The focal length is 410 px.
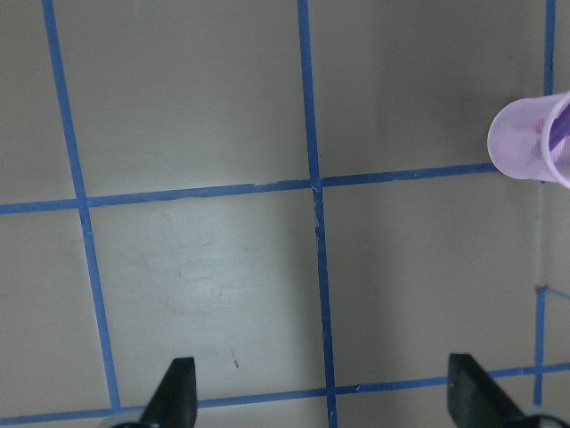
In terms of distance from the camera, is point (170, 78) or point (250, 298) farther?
point (250, 298)

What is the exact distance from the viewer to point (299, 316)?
0.451 meters

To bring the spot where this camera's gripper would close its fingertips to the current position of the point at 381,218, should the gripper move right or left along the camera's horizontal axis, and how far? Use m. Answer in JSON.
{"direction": "right", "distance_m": 0.087}

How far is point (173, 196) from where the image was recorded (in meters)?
0.424

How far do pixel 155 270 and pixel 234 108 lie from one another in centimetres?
18.8

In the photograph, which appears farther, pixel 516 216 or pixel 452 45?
pixel 516 216

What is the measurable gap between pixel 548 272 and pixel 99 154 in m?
0.493

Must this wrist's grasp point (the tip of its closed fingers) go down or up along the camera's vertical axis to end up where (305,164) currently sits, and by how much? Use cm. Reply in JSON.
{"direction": "up", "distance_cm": 11.0}

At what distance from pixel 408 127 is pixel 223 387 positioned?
345 mm

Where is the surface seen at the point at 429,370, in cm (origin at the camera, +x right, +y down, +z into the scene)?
(16.1, 17.5, 46.8)

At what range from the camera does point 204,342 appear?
453mm

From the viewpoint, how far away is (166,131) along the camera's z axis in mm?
413

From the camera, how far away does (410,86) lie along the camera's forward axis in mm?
414

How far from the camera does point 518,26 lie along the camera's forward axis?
16.04 inches

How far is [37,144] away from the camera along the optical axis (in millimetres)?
410

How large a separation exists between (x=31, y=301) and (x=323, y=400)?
1.102ft

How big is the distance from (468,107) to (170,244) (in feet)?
1.107

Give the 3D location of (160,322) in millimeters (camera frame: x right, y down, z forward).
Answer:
(-137, 115, 447)

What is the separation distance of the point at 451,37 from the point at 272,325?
34.8cm

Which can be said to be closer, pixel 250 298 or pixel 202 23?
pixel 202 23

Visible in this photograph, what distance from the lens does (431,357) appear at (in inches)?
18.33

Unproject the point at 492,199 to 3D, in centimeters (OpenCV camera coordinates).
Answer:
(21.7, -1.7, 43.7)

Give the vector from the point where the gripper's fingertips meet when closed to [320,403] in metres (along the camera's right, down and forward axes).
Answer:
(0.025, 0.156, 0.310)

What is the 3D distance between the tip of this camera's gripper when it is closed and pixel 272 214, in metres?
0.278

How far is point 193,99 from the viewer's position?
1.339 ft
